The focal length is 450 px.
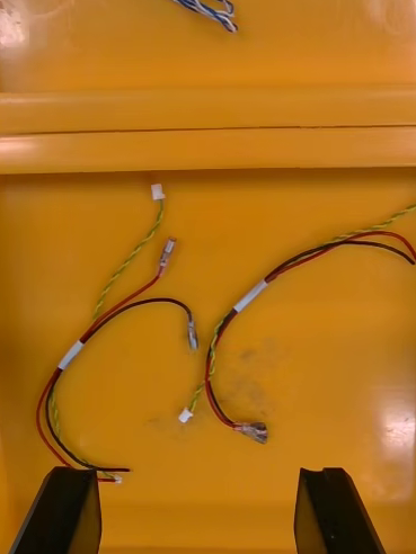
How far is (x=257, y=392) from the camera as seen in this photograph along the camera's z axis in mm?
279

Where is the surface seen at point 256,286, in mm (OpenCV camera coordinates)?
(28, 5, 255)

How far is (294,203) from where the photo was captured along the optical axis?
242mm

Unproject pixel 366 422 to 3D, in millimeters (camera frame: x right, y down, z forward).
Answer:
(101, 93, 285)

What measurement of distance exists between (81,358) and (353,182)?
188 millimetres

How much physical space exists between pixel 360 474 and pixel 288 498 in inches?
2.00

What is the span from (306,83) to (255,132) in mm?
73

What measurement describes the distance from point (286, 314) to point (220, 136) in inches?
4.96

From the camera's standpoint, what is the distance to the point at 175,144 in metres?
0.172

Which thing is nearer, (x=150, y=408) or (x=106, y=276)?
(x=106, y=276)

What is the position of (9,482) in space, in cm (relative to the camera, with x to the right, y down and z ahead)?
(-13.6, 14.1, 30.3)

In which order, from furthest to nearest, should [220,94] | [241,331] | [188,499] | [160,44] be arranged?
[188,499]
[241,331]
[160,44]
[220,94]

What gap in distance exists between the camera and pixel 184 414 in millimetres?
280

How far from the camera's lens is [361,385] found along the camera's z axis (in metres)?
0.277

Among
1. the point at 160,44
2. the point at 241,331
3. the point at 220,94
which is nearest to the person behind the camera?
the point at 220,94

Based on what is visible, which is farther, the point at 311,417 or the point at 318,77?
the point at 311,417

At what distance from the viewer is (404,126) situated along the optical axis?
0.169 m

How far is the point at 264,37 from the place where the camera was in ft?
0.705

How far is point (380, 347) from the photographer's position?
0.882ft

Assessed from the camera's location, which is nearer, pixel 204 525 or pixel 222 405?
pixel 222 405

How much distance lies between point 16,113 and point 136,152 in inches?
1.94

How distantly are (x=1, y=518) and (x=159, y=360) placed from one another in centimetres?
15.8

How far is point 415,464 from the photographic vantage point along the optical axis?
0.296 m
